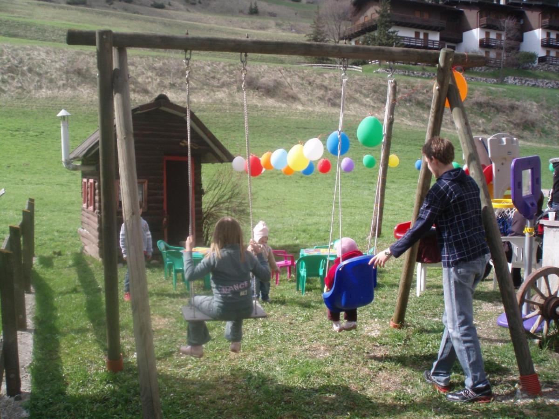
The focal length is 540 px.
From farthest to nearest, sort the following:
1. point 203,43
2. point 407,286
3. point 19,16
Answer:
point 19,16
point 407,286
point 203,43

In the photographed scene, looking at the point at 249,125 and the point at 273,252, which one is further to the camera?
the point at 249,125

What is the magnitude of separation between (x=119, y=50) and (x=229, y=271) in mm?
1925

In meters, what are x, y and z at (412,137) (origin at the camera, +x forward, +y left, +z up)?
(35.94, -8.94, 4.82)

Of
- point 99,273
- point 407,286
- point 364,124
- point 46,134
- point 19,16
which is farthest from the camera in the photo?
point 19,16

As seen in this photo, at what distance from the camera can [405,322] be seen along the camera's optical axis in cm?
591

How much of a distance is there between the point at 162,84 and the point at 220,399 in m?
34.4

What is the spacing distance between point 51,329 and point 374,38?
53.0 metres

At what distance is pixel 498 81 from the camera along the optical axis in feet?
190

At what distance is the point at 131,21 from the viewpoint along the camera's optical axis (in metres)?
67.2

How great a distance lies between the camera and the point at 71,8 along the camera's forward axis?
242 feet

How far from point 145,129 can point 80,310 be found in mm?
4493

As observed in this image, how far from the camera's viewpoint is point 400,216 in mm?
16766

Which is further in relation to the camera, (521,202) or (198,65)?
(198,65)

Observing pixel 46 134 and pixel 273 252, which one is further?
pixel 46 134

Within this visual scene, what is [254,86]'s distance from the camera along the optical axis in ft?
131

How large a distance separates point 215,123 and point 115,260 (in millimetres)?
27403

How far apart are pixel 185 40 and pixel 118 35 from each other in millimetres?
529

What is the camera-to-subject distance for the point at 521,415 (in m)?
3.83

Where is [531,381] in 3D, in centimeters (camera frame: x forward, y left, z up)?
(412, -194, -132)

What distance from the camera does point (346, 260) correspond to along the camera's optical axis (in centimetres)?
474

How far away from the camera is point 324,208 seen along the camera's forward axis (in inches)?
745

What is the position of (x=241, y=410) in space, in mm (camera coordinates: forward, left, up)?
(3977, 281, -1490)
